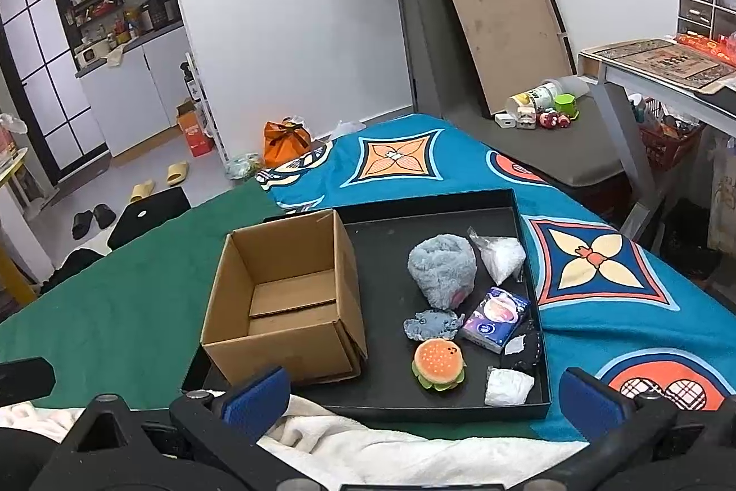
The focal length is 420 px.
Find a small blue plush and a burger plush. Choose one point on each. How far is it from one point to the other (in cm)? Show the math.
Small blue plush: pixel (431, 326), depth ~ 42.9 cm
Burger plush: pixel (438, 364), depth ~ 38.6 cm
Difference across the image ~ 3.1 cm
Depth difference = 42.9 - 38.6 = 4.3 cm
Total distance = sqrt(difference across the image**2 + depth difference**2) = sqrt(3.1**2 + 4.3**2) = 5.3 cm
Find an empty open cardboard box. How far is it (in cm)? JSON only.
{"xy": [293, 297], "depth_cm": 50.2}
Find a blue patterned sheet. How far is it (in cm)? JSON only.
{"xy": [625, 302], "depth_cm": 43.9}
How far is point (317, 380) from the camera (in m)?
0.40
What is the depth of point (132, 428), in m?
0.07
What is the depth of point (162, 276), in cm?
59.3
